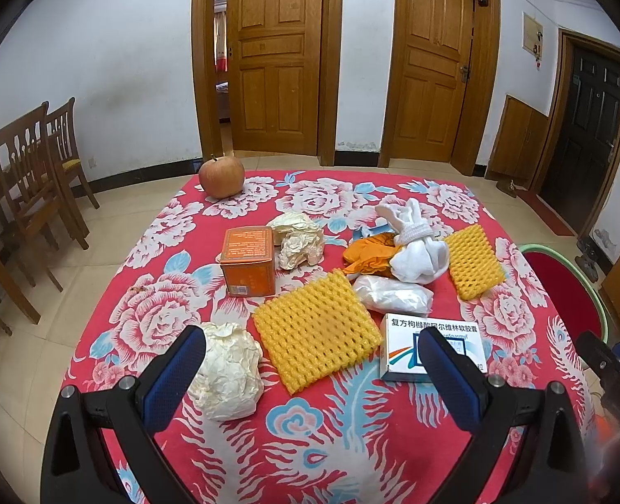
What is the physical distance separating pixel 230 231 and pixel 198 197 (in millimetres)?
194

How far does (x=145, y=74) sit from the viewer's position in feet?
3.776

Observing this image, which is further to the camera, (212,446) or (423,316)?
(423,316)

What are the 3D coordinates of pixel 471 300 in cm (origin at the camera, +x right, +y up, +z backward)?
(17.0, -5.1, -22.2)

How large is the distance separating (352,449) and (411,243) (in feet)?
0.542

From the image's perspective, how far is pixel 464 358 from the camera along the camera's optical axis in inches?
2.90

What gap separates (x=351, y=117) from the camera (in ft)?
5.231

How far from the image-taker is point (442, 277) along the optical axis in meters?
0.249

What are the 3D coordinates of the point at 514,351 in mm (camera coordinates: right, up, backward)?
(200, -97, -172)

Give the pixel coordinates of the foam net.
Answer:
[314, 327]

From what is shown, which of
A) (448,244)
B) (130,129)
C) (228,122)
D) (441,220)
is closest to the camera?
(448,244)

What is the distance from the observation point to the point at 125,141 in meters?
1.444

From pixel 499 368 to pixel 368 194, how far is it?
12.01 inches

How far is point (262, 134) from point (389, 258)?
207.3 cm

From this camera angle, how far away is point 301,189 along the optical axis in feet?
1.282

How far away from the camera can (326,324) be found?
0.596 ft

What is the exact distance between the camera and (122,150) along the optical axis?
147.8 cm

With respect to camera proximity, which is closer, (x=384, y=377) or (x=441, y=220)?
(x=384, y=377)

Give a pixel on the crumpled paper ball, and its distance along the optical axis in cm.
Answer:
(228,373), 12.9 cm
